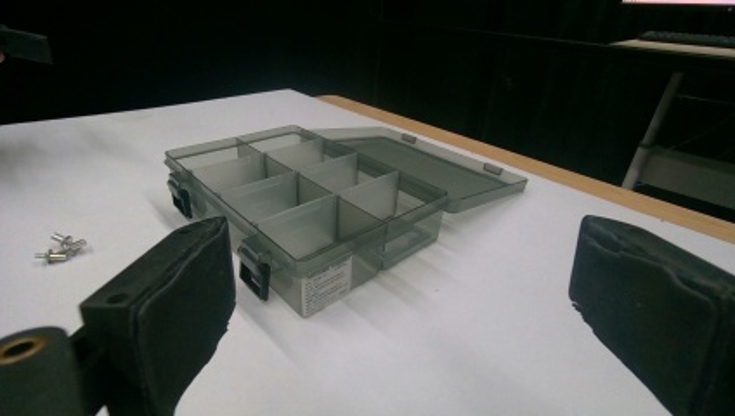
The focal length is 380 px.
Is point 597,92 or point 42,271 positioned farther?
point 597,92

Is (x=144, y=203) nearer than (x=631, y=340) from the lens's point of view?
No

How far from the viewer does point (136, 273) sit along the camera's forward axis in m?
0.06

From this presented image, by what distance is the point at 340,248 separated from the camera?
0.667 ft

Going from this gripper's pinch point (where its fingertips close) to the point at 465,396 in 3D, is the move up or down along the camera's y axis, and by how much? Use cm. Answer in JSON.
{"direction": "down", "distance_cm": 8.2}

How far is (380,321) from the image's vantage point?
214mm

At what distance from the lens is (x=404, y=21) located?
1.37m

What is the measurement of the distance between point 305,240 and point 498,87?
4.820ft

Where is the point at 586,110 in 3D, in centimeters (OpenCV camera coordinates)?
(100.0, -44.4, 170.2)

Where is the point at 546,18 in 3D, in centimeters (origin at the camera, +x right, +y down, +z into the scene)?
(78.7, -83.0, 163.6)

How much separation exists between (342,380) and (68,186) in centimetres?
31.8

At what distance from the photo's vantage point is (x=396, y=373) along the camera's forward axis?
0.18m

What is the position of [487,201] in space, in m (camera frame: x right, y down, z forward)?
(0.107, -0.005, 0.332)

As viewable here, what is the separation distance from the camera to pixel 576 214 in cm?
33.7

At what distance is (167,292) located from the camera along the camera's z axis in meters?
0.06

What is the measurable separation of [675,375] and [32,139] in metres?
0.58

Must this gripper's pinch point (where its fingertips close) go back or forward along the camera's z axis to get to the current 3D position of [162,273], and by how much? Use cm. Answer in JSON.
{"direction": "back", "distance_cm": 4.9}

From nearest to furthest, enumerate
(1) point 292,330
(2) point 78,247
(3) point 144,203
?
(1) point 292,330 → (2) point 78,247 → (3) point 144,203

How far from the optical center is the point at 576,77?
169.9 cm

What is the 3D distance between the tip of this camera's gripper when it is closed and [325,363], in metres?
0.11

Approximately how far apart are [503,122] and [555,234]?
1509 millimetres

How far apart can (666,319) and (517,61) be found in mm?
1710

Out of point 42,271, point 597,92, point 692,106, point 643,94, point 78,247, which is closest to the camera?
point 42,271

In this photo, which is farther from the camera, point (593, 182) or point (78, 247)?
point (593, 182)

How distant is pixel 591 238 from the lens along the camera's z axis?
0.08 m

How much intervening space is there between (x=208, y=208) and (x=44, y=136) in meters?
0.33

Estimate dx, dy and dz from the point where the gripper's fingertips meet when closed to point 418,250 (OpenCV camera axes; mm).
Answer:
(29, 25, 163)
